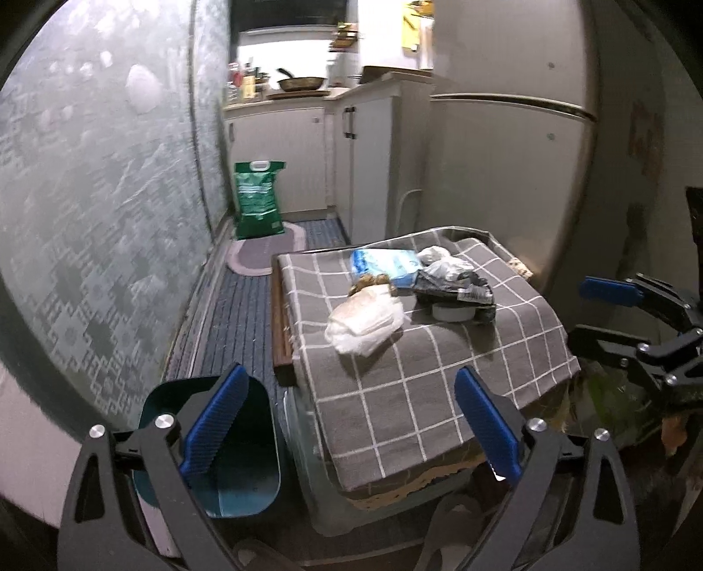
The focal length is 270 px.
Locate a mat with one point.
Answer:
[268, 253]

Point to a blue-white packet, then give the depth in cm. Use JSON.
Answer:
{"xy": [387, 264], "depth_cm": 29.3}

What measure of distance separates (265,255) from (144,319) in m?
0.797

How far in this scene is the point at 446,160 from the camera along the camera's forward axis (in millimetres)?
474

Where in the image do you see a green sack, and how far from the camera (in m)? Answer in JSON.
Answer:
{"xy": [258, 200], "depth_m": 1.308}

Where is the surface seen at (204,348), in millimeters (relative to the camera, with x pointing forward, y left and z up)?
(772, 467, -183)

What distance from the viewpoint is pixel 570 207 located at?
0.762ft

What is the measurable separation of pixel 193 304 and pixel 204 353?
162mm

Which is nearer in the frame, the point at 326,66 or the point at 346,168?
the point at 346,168

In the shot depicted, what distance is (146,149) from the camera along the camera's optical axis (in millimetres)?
456

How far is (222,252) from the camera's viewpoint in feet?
3.750

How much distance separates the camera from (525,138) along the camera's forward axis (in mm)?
261

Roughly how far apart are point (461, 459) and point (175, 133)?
1017mm

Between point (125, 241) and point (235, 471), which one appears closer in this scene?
point (125, 241)

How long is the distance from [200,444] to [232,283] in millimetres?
1091

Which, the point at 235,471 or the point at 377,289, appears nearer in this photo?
the point at 377,289

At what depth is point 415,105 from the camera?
0.509 metres

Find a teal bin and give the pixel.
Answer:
(220, 453)

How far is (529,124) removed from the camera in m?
0.245

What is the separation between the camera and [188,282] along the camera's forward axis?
0.759 meters

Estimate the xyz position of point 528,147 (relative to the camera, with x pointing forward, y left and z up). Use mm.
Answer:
(263, -238, 191)

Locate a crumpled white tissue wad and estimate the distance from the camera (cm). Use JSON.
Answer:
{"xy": [367, 319], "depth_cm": 20.3}

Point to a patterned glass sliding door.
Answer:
[88, 198]
